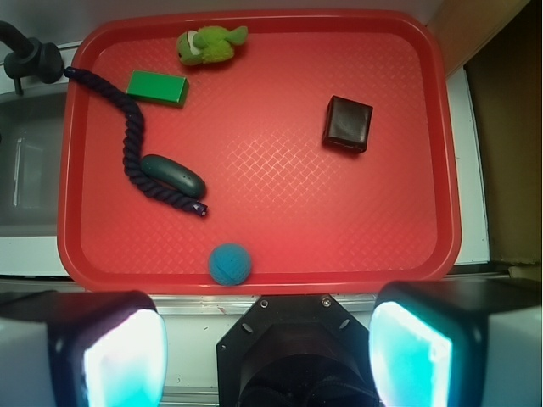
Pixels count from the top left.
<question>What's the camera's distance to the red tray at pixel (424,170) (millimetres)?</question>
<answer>290</answer>
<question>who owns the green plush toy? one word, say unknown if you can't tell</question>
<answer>Unknown</answer>
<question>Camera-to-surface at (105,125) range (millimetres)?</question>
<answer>306</answer>
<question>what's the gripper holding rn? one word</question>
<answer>Nothing</answer>
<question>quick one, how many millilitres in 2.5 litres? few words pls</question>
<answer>2500 millilitres</answer>
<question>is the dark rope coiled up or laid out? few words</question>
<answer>Laid out, gently curved</answer>
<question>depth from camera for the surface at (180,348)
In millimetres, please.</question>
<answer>284</answer>
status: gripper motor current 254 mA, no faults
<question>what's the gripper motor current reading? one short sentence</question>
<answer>The gripper motor current is 254 mA.</answer>
